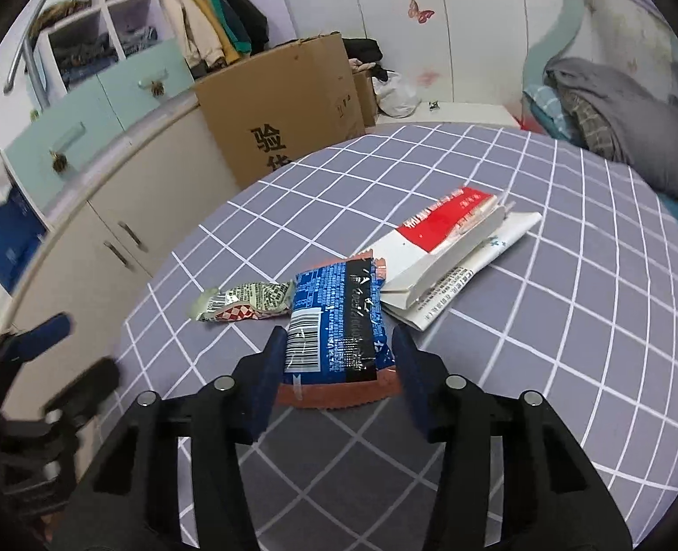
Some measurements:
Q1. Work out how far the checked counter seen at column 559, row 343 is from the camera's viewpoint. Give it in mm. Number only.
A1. 100

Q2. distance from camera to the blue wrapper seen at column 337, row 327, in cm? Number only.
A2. 11.8

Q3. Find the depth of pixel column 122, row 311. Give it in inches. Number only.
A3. 23.0

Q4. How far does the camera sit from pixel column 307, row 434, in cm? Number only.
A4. 10.9

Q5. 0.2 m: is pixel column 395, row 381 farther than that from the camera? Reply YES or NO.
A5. NO

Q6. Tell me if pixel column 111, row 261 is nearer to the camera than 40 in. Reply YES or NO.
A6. YES

